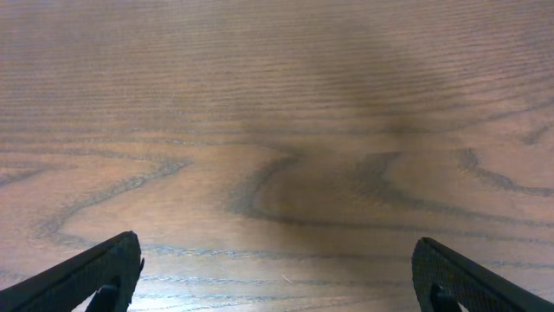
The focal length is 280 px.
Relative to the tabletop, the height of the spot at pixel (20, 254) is 0 mm.
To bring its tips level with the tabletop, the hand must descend 100 mm.
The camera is 201 mm above the tabletop.
